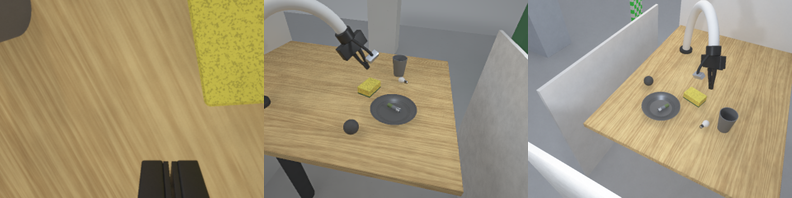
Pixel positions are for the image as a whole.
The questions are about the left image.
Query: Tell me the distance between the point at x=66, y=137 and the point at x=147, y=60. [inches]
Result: 4.6 in
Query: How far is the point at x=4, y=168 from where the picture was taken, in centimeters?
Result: 32.3 cm
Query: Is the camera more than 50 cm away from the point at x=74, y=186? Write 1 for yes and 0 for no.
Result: 0
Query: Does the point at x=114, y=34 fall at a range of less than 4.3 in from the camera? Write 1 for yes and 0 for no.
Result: 0
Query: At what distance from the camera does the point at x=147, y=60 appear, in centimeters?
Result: 18.9 cm
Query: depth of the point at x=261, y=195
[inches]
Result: 7.1 in
